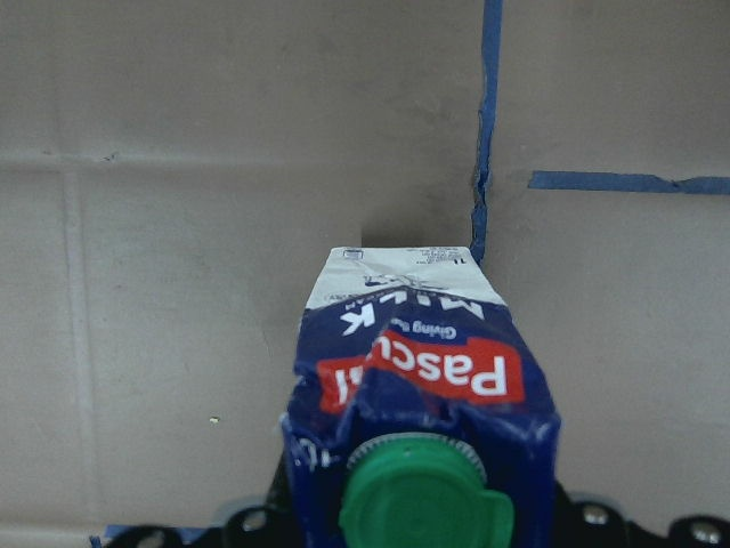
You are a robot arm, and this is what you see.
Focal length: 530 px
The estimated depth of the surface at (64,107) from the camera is 0.294 m.
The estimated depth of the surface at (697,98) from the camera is 0.292 m.
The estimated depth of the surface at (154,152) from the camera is 0.299 m.
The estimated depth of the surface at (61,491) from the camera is 0.341 m.
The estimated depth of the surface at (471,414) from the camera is 0.115 m.
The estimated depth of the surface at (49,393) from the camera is 0.328 m.
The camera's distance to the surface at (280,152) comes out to 0.299 m.
